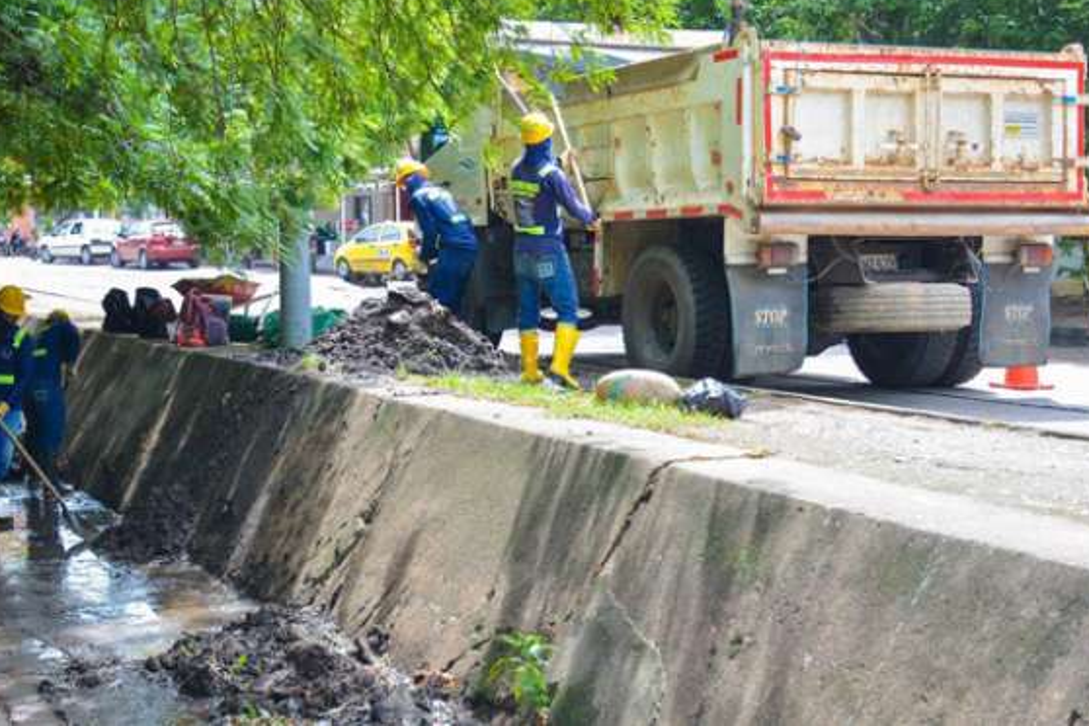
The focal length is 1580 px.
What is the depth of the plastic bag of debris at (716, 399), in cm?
828.9
